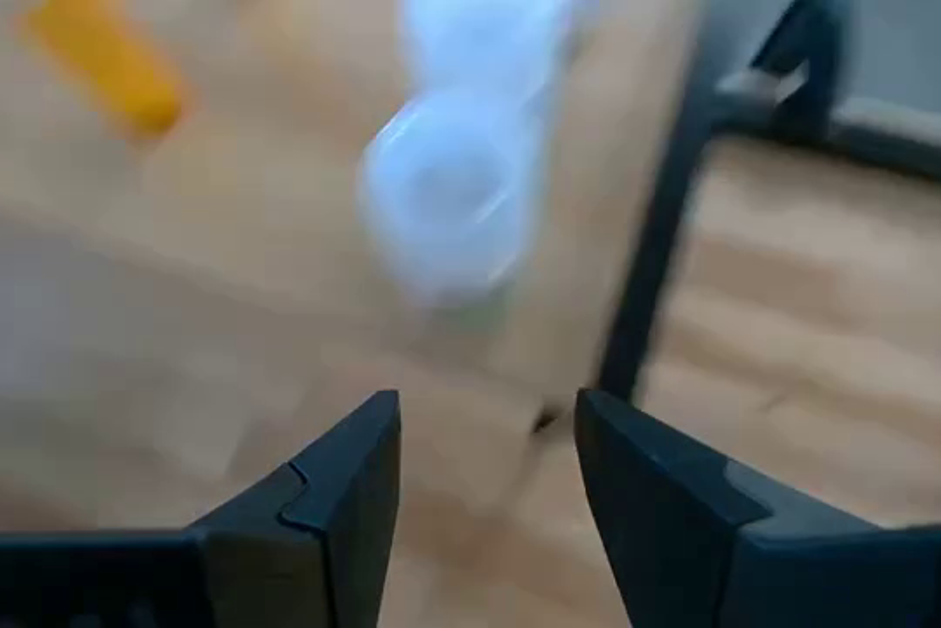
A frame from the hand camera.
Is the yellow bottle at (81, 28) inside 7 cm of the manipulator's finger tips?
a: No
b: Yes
a: No
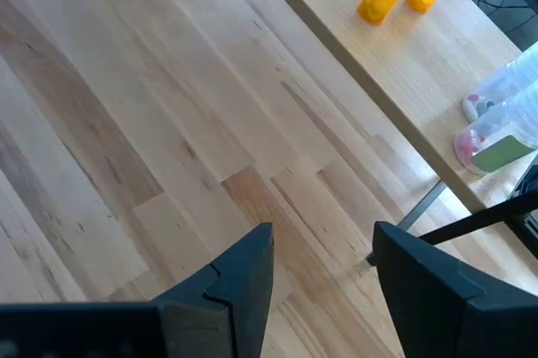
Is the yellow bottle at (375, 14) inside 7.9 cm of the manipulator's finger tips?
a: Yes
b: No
b: No
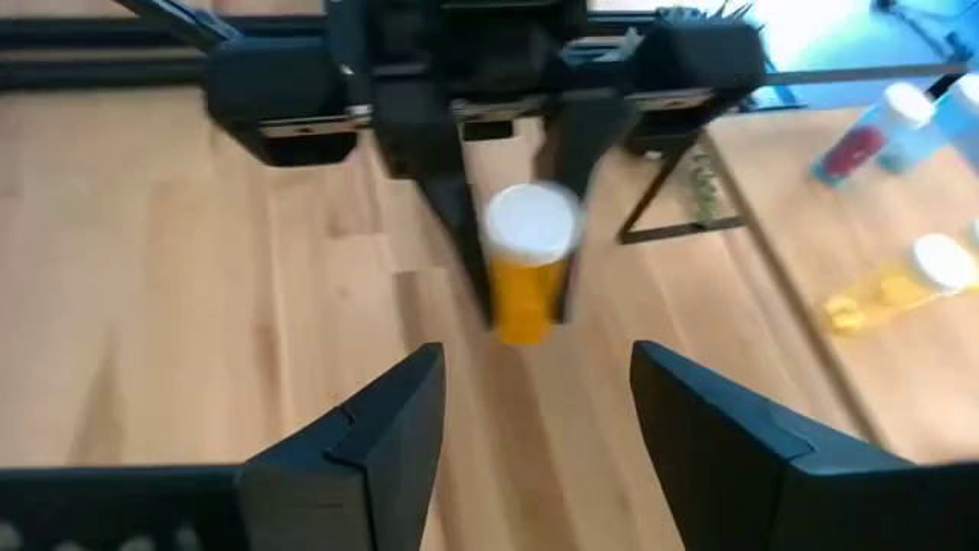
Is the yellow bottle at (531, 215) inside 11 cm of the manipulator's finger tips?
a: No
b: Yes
b: Yes
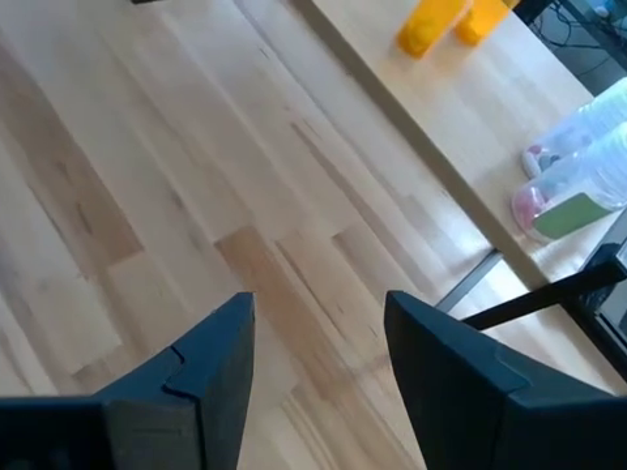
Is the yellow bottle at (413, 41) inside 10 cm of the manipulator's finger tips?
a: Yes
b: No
b: No
